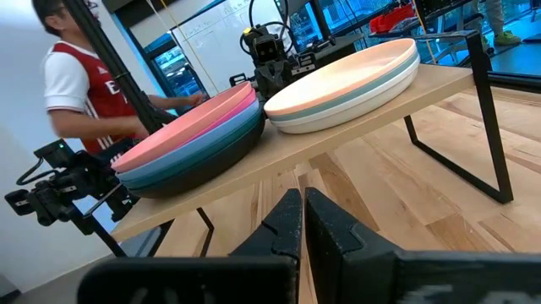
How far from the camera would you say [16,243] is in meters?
2.740

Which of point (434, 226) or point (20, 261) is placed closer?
point (434, 226)

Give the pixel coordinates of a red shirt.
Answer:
(80, 76)

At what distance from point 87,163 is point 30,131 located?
2456 mm

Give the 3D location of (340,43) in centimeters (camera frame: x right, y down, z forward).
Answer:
(24.8, -42.5, 107.5)

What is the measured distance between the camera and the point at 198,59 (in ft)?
11.342

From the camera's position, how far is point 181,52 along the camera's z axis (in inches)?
138.38

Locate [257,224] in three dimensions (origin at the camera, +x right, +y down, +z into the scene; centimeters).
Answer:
(-3.3, 12.3, 46.9)

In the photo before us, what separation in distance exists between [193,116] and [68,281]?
3362 millimetres

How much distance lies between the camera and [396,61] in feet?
0.833

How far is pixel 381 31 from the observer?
2.606 metres

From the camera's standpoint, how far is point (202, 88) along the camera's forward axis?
3.577 meters

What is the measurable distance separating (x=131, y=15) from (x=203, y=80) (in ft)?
3.928

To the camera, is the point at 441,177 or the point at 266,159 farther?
the point at 441,177

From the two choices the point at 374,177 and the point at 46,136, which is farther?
the point at 46,136

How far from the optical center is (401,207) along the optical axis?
1.151ft

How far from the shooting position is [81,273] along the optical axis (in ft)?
9.186

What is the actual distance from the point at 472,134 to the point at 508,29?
3.789m
